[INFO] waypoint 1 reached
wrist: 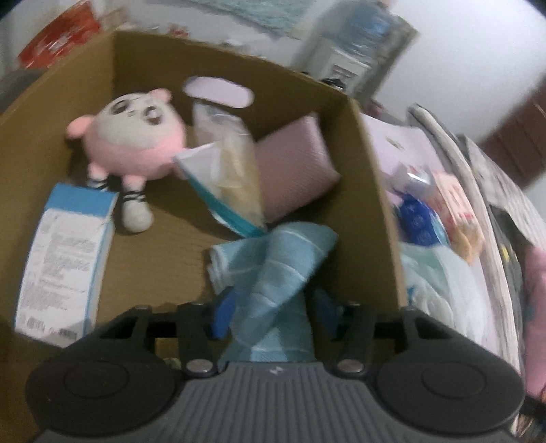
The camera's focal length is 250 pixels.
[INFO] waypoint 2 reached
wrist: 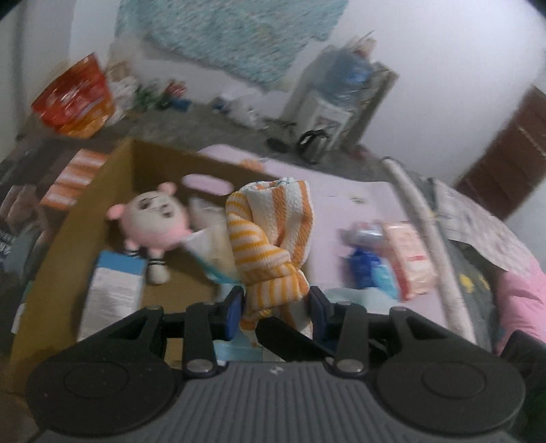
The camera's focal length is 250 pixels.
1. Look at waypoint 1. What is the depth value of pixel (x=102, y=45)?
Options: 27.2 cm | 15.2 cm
15.2 cm
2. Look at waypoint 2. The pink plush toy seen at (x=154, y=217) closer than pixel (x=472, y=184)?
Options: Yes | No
Yes
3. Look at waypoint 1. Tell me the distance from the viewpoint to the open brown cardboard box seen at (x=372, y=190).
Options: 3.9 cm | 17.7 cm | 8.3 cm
17.7 cm
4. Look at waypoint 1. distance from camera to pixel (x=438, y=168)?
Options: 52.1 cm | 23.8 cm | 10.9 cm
52.1 cm
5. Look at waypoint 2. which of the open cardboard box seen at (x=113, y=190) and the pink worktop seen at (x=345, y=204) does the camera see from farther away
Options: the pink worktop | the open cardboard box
the pink worktop
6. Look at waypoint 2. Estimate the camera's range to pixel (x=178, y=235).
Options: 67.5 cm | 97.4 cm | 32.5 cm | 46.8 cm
32.5 cm
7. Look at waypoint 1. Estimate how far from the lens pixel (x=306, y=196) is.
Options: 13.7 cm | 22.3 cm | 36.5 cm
22.3 cm
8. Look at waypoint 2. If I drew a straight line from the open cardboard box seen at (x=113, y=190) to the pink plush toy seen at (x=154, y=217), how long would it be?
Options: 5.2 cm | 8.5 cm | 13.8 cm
8.5 cm
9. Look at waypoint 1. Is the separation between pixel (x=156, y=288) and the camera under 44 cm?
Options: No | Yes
Yes
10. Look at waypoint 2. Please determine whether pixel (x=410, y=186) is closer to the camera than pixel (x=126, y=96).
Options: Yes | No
Yes
